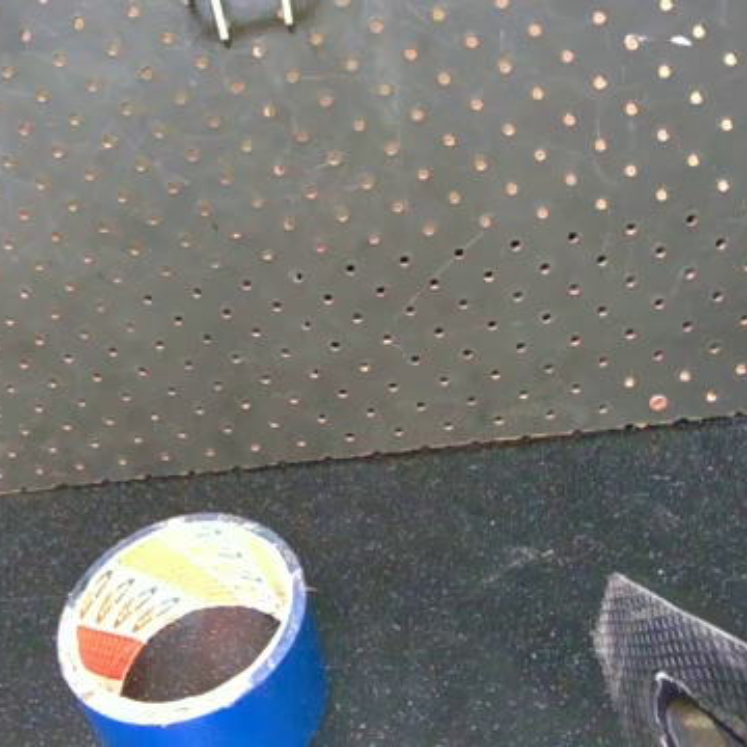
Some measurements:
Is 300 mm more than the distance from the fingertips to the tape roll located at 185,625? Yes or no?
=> yes
